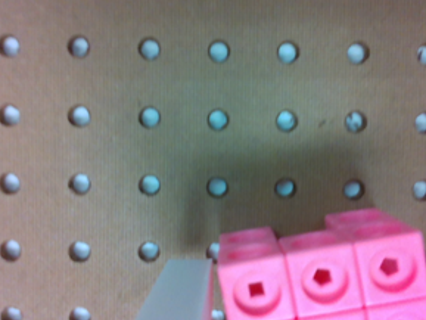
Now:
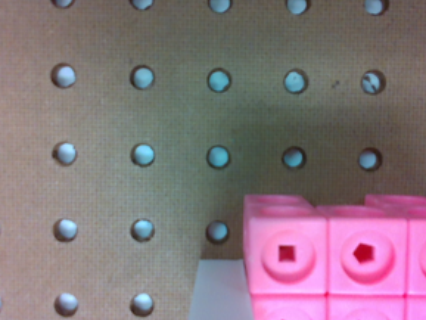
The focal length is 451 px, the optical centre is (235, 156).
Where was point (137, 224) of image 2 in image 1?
[144, 246]
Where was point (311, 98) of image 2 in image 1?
[301, 135]
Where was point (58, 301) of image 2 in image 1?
[72, 314]
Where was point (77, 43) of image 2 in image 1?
[91, 86]
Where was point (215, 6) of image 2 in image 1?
[215, 56]
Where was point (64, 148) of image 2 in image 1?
[79, 179]
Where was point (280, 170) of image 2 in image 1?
[273, 198]
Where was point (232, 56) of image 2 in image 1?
[229, 98]
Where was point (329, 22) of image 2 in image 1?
[316, 69]
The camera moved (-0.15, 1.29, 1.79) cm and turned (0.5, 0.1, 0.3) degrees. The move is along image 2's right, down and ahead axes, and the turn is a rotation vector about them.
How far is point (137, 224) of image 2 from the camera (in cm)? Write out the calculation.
Same point in image 1: (144, 246)
Lens distortion: small
With the camera's turn undone = (144, 246) rotated by (-0.5, -0.1, -0.3) degrees = (144, 251)
Shift in y = 251 - 224 = 27 px
Pixels from centre = 251 - 156 = 95 px
Depth = (focal length · move down - pixels from centre · move ahead) / shift = (451 · 1.29 - 95 · 1.79) / 27 = (581.79 - 170.05) / 27 = 411.74 / 27 = 15.2 cm
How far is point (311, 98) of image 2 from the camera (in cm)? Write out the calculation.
Same point in image 1: (301, 135)
Lens distortion: small
With the camera's turn undone = (301, 135) rotated by (-0.5, -0.1, -0.3) degrees = (300, 139)
Shift in y = 139 - 98 = 41 px
Pixels from centre = 139 - 156 = -17 px
Depth = (focal length · move down - pixels from centre · move ahead) / shift = (451 · 1.29 - (-17) · 1.79) / 41 = (581.79 - (-30.43)) / 41 = 612.22 / 41 = 14.9 cm
